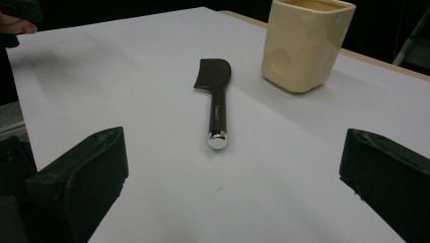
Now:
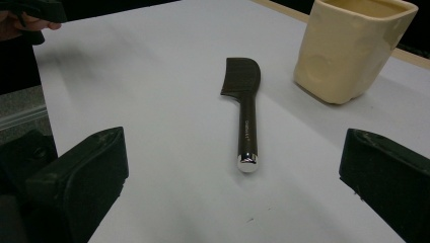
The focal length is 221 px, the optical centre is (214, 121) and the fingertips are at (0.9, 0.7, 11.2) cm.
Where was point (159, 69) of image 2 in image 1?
[135, 70]
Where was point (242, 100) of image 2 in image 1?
[213, 91]
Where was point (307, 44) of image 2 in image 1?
[269, 39]
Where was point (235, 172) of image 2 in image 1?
[207, 150]
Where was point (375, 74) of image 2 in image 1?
[330, 65]
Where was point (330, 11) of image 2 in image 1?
[284, 8]
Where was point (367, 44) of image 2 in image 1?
[317, 34]
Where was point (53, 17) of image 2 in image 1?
[28, 16]
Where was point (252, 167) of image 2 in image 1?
[221, 143]
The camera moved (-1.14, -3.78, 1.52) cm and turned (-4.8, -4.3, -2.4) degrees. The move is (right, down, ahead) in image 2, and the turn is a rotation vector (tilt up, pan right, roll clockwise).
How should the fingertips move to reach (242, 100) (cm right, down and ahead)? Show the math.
In image 1: (213, 91)
Lens distortion: small
With the camera's turn undone = (213, 91) rotated by (4.8, 4.3, 2.4) degrees = (231, 72)
Shift in y = 72 - 100 = -28 px
Pixels from centre = 72 - 121 = -49 px
Depth = (focal length * move down - pixels from centre * move ahead) / shift = (221 * (-3.78) - (-49) * 1.52) / (-28) = (-835.38 - (-74.48)) / (-28) = -760.9 / (-28) = 27.2 cm
Right of the camera = (x - centre x) * depth / focal length = (242 - 214) * 27.2 / 221 = 3.4 cm
Down from the camera = (y - centre y) * depth / focal length = (100 - 121) * 27.2 / 221 = -2.6 cm
From the fingertips = (right, down, depth) - fingertips = (3.4, -2.6, 27.2) - (0.9, 0.7, 11.2) = (2.5, -3.3, 16.0) cm
Between the fingers? no
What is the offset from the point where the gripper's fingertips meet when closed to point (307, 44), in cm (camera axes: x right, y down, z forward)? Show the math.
In image 1: (269, 39)
Lens distortion: small
With the camera's turn undone = (269, 39) rotated by (4.8, 4.3, 2.4) degrees = (293, 18)
Shift in y = 18 - 44 = -26 px
Pixels from centre = 18 - 121 = -103 px
Depth = (focal length * move down - pixels from centre * move ahead) / shift = (221 * (-3.78) - (-103) * 1.52) / (-26) = (-835.38 - (-156.56)) / (-26) = -678.82 / (-26) = 26.1 cm
Right of the camera: about 11.1 cm
Down from the camera: about -9.2 cm
From the fingertips = (right, down, depth) - fingertips = (11.1, -9.2, 26.1) - (0.9, 0.7, 11.2) = (10.2, -9.9, 14.9) cm
Between the fingers? no
